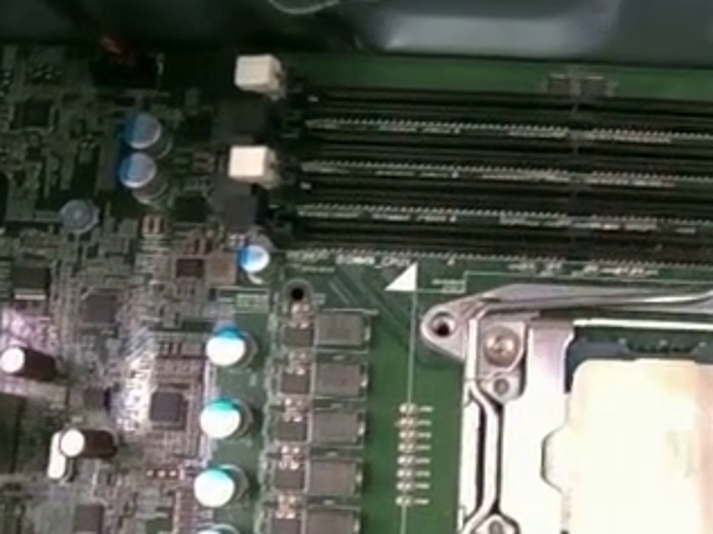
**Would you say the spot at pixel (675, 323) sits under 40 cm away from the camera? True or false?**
True.

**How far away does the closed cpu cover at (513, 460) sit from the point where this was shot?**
Approx. 17.9 cm.

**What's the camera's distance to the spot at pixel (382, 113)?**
Approx. 20.2 cm.

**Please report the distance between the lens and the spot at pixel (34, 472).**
Approx. 19.6 cm.

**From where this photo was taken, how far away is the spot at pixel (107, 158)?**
Approx. 21.1 cm.

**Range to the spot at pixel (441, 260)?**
Approx. 19.7 cm.

